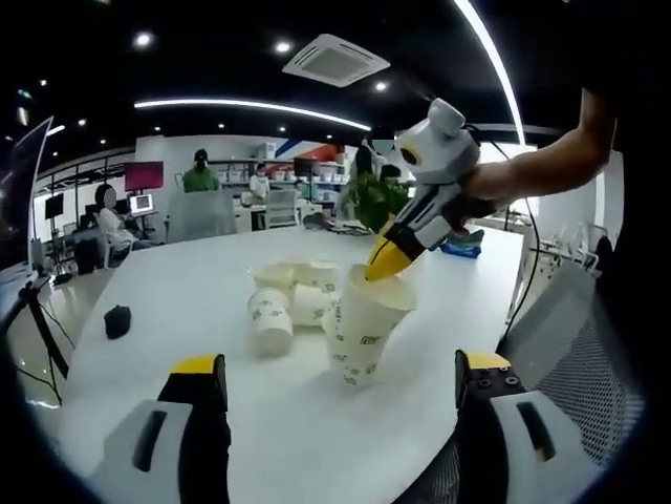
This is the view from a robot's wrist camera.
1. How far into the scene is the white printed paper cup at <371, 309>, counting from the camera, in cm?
18.5
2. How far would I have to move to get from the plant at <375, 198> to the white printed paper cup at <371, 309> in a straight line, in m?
0.708
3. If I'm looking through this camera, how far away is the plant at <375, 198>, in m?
0.837
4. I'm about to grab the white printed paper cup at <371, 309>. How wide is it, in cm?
6.1
